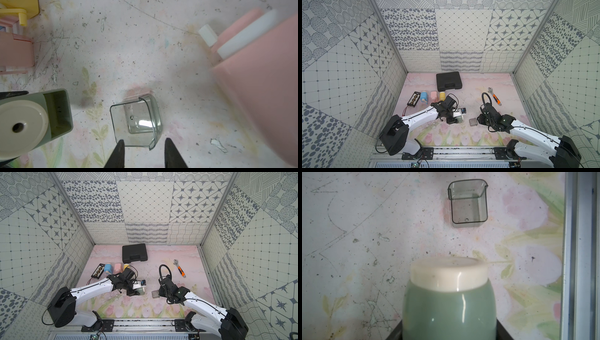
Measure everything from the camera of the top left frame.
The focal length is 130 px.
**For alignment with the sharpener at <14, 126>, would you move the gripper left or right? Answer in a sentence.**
With the gripper as reference, the sharpener at <14, 126> sits to the left.

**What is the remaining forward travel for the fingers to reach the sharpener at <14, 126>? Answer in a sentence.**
Projected onto the approach axis, the distance from the fingertips to the sharpener at <14, 126> comes to 1 inch.

